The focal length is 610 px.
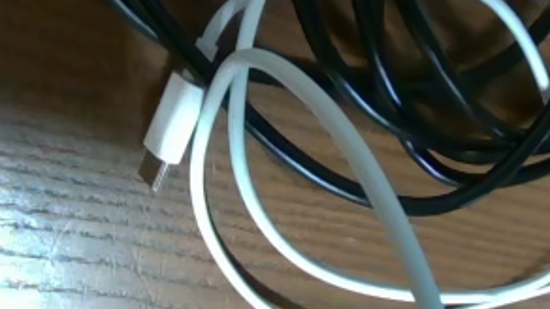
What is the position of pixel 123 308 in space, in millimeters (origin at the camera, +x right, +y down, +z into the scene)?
(-35, 36, 146)

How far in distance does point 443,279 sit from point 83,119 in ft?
0.358

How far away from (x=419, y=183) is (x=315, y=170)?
4.1 cm

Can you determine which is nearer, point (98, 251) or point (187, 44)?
point (187, 44)

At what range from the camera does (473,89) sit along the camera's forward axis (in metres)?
0.149

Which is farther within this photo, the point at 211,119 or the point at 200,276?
the point at 200,276

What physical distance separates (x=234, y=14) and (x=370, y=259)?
7.7 centimetres

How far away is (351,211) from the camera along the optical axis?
15.7cm

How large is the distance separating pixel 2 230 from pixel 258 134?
2.21 inches

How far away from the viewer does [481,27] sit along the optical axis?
0.153 m

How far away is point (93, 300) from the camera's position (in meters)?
0.143

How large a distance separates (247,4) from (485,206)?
9.6cm

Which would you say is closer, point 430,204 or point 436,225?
point 430,204

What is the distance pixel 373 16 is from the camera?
131 mm

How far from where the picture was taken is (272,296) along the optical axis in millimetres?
158

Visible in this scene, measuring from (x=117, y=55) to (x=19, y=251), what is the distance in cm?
4.6

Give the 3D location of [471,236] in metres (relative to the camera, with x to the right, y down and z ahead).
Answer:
(0.058, 0.024, 0.174)

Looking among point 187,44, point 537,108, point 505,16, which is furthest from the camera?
point 537,108

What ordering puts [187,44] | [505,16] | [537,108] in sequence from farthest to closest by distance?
1. [537,108]
2. [505,16]
3. [187,44]

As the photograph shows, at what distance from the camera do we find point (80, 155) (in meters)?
0.131

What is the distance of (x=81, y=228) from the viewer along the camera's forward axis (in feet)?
0.448

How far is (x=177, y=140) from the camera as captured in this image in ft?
0.404

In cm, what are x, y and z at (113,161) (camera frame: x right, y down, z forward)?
(-3.3, 0.2, 13.4)
